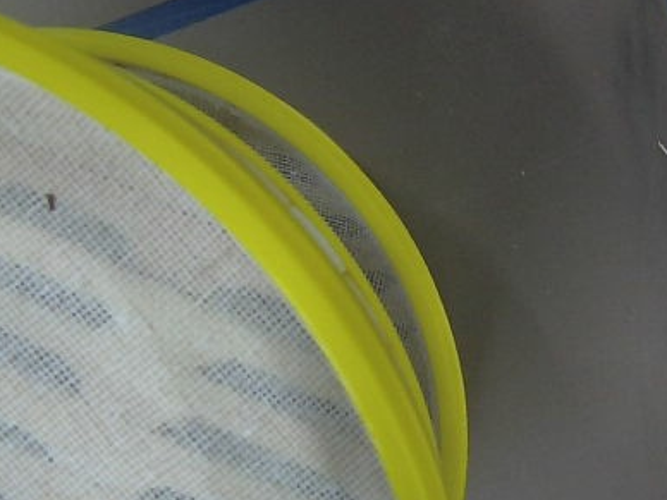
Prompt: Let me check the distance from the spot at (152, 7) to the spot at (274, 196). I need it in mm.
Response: 165mm

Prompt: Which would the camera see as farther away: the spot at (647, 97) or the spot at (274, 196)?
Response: The spot at (647, 97)

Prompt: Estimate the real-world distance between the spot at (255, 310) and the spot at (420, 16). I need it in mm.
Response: 136mm

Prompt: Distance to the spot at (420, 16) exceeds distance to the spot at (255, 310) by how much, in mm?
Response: 93mm

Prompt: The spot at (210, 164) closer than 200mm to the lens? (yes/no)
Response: Yes

